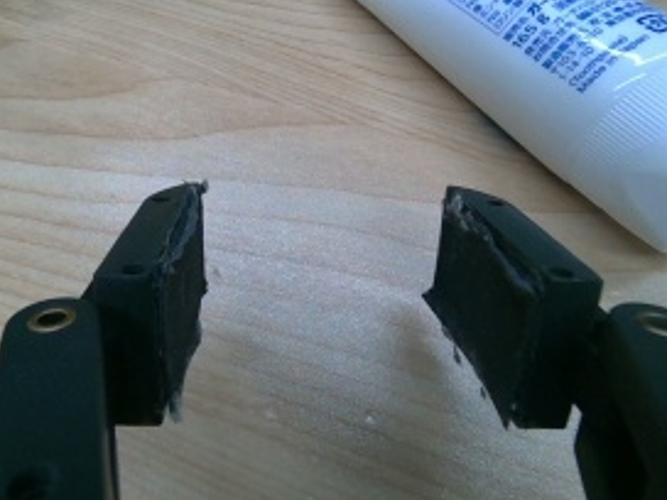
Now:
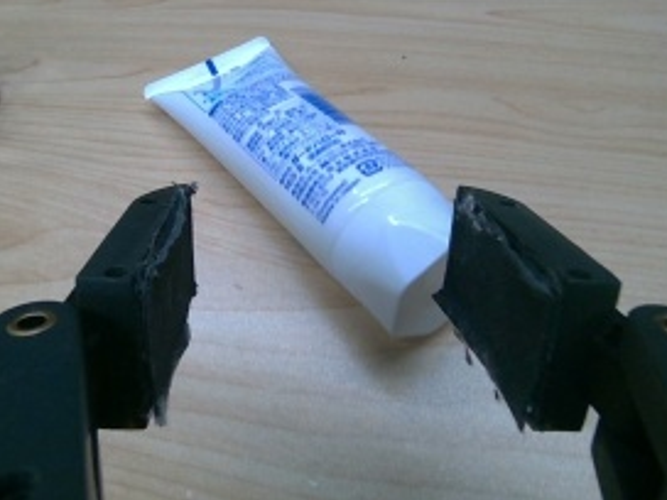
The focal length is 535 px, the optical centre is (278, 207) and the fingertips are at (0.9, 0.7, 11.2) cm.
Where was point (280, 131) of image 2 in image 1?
out of view
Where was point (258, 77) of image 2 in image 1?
out of view
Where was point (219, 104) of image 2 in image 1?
out of view
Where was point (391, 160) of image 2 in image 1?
out of view
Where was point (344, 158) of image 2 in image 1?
[613, 9]
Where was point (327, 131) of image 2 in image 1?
out of view
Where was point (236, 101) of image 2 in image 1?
out of view
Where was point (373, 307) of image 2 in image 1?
[651, 209]
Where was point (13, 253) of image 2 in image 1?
[110, 102]
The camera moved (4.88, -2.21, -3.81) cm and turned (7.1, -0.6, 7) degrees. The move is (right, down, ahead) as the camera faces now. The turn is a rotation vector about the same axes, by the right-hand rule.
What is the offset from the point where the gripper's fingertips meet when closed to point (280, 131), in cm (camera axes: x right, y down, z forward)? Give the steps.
Match in image 1: out of view, so can't triangulate
Depth ~ 17.2 cm
Right of the camera = (x - centre x) * depth / focal length = (280 - 278) * 17.2 / 535 = 0.1 cm
Down from the camera = (y - centre y) * depth / focal length = (131 - 207) * 17.2 / 535 = -2.4 cm
Offset = (right, down, depth) - fingertips = (0.1, -2.4, 17.2) - (0.9, 0.7, 11.2) = (-0.8, -3.1, 6.0) cm
Between the fingers? no
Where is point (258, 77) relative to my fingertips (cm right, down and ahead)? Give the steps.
Match in image 1: out of view, so can't triangulate
Depth ~ 20.6 cm
Right of the camera = (x - centre x) * depth / focal length = (258 - 278) * 20.6 / 535 = -0.8 cm
Down from the camera = (y - centre y) * depth / focal length = (77 - 207) * 20.6 / 535 = -5.0 cm
Offset = (right, down, depth) - fingertips = (-0.8, -5.0, 20.6) - (0.9, 0.7, 11.2) = (-1.7, -5.7, 9.4) cm
Between the fingers? no
